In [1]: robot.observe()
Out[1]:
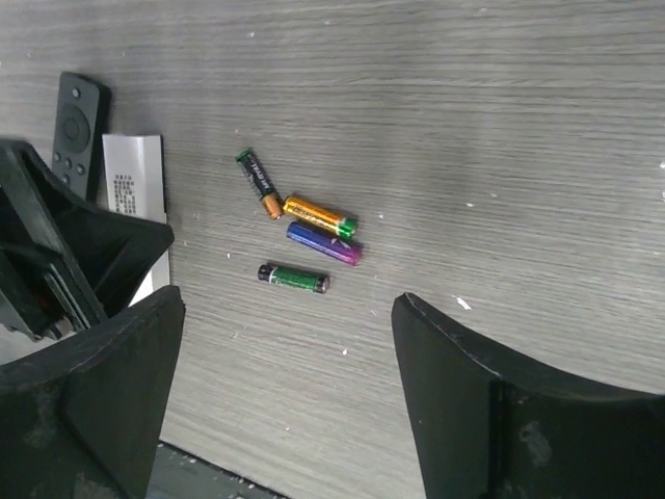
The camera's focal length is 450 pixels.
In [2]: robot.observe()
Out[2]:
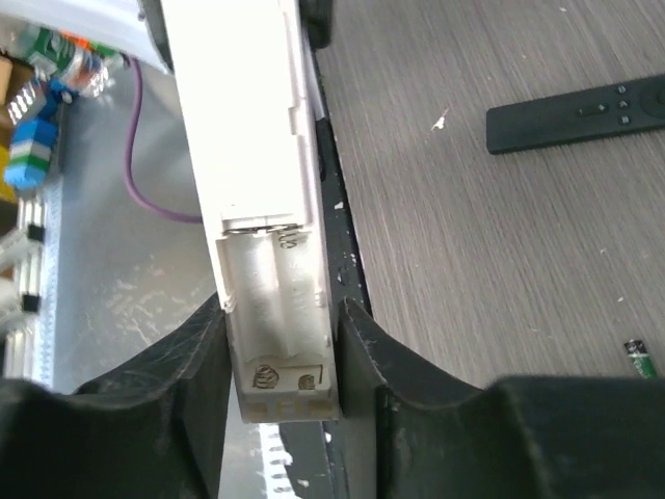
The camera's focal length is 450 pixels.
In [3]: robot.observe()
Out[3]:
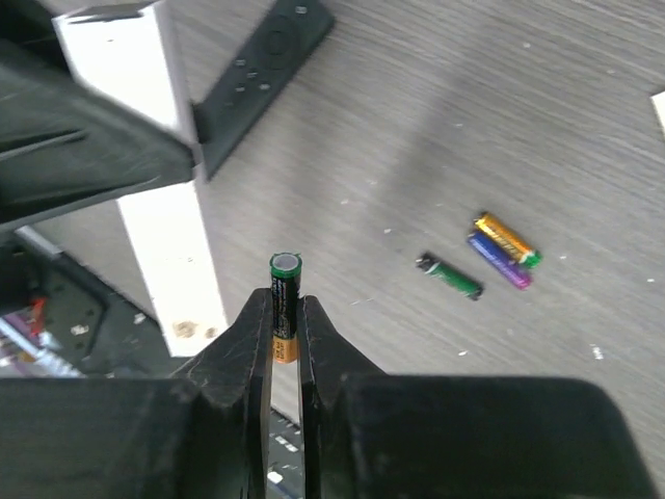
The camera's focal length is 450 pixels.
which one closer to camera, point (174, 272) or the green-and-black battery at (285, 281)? The green-and-black battery at (285, 281), I think.
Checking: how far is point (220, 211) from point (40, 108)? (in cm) Looks like 20.5 cm.
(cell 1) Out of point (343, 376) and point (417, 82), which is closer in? Point (417, 82) is in front.
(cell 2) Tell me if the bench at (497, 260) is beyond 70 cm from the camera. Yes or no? no
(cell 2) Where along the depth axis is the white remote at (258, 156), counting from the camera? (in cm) Depth: 10.8 cm.
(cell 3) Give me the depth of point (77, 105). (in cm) The depth is 13.5 cm.
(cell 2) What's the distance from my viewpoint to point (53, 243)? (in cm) Roughly 65.9 cm.
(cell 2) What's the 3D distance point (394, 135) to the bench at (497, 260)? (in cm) The distance is about 15.2 cm.
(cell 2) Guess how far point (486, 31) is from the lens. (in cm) Its depth is about 40.8 cm.
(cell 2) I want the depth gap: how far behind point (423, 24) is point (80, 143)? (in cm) Estimated 25.2 cm.
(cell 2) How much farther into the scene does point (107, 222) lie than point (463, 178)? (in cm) Something like 22.1 cm.
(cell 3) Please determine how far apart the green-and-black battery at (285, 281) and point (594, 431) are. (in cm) Around 10.2 cm, point to point.
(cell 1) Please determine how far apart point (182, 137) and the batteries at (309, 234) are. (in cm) Somewhere around 10.6 cm.
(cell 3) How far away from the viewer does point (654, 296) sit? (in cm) It's about 26.6 cm away.
